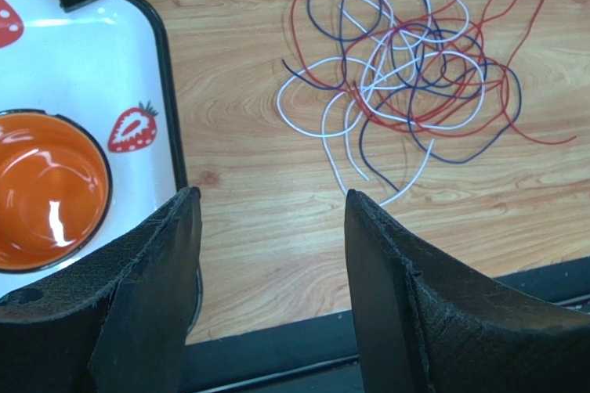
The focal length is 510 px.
Q: If one sentence says the cup is not left of centre and another says the cup is not right of centre, which sentence is wrong, the second or the first?
A: The first.
Q: Relative to the gripper in the camera image, which side does the cup leave unoccupied, right or left?
A: Right.
Q: If the white strawberry-print tray at column 1, row 54 swapped spots with whatever lies at the centre of the frame, would the centre item head left or right?
A: Left.
